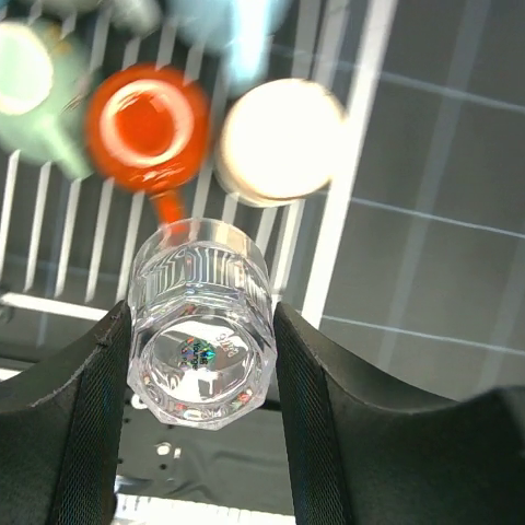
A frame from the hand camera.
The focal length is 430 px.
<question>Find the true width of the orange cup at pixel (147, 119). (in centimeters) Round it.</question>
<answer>8 centimeters, roughly.</answer>
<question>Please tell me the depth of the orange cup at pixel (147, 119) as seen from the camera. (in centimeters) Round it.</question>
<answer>Approximately 26 centimeters.</answer>
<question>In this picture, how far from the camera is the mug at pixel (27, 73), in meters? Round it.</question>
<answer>Its depth is about 0.25 meters.</answer>
